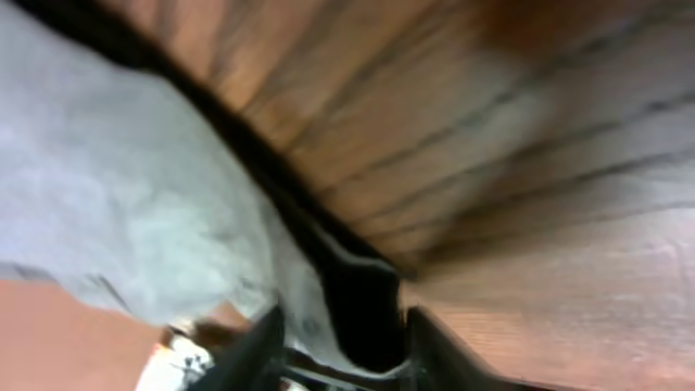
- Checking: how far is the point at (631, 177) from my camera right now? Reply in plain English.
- Measured from the camera, the point at (631, 177) is 1.7 inches away.
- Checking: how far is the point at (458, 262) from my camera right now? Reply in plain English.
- Measured from the camera, the point at (458, 262) is 3.0 inches away.
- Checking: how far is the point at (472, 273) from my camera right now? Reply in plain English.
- Measured from the camera, the point at (472, 273) is 3.1 inches away.
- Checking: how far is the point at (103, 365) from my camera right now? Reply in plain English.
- Measured from the camera, the point at (103, 365) is 31.3 inches away.
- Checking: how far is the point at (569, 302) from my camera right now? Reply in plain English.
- Measured from the camera, the point at (569, 302) is 3.0 inches away.
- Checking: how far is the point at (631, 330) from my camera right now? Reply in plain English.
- Measured from the camera, the point at (631, 330) is 3.1 inches away.
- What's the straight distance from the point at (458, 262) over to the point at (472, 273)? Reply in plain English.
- The vector from the point at (458, 262) to the point at (472, 273) has a length of 0.2 inches.
